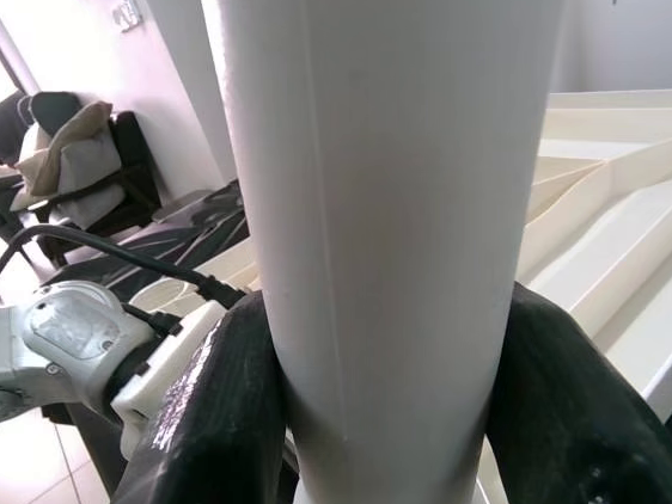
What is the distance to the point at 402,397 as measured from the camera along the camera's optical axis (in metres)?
0.062

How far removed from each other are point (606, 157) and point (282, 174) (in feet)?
1.644

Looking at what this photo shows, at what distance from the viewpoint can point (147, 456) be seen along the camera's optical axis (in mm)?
57

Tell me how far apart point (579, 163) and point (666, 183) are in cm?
7.2

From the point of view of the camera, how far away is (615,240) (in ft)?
1.142

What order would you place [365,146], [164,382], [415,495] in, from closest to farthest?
[365,146], [415,495], [164,382]

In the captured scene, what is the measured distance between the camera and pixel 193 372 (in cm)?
6.5

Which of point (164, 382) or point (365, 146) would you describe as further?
point (164, 382)

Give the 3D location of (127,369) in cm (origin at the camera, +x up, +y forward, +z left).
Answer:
(-5.4, 22.2, 9.6)

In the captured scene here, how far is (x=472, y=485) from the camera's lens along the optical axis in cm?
8.4

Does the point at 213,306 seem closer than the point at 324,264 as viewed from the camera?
No

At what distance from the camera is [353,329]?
0.191 feet

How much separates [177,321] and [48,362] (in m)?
0.068

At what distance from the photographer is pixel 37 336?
0.235 metres

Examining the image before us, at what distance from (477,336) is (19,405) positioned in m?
0.273

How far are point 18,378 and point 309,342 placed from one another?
241 millimetres

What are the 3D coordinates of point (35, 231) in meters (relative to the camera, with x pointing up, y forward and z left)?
(0.011, 0.251, 0.156)

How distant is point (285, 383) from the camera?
71 millimetres

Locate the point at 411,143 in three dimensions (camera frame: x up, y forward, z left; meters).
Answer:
(0.012, 0.052, -0.008)

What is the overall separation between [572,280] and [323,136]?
31.6cm

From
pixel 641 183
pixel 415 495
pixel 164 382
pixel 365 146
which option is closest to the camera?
pixel 365 146

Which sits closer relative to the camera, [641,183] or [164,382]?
[164,382]

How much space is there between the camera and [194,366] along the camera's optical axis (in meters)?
0.067
